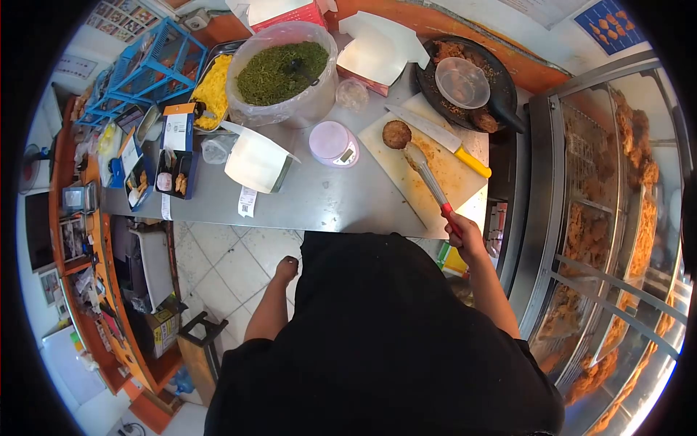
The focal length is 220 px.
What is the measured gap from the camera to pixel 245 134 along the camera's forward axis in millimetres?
556

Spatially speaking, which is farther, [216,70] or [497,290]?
[216,70]

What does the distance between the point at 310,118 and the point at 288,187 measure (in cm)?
21.6

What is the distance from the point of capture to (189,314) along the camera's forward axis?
1.725 m

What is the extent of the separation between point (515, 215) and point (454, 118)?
1.306 ft

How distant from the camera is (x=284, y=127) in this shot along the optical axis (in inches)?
24.70

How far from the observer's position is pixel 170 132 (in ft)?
1.774

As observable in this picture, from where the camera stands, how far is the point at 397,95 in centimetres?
60.0

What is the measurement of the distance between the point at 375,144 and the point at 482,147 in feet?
1.163

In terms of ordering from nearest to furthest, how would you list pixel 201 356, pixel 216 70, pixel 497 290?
pixel 497 290 → pixel 216 70 → pixel 201 356

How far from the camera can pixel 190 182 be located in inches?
24.13

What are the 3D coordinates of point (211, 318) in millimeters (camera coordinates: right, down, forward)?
(-1450, 896, 1701)

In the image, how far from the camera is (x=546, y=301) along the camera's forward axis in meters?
0.493

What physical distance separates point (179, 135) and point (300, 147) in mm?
477

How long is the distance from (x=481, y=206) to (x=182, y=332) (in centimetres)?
215.4

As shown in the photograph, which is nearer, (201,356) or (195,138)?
(195,138)

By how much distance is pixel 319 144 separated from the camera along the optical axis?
0.584m

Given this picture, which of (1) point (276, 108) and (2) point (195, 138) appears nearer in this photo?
(1) point (276, 108)

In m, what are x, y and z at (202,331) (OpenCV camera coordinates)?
(-1.534, 1.016, 1.595)

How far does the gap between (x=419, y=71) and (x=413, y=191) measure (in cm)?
36.6

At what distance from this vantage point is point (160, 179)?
0.576m

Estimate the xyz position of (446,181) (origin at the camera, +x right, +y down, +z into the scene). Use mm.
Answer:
(256, -135, 620)

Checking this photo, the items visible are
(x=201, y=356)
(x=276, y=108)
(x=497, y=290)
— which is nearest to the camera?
(x=276, y=108)
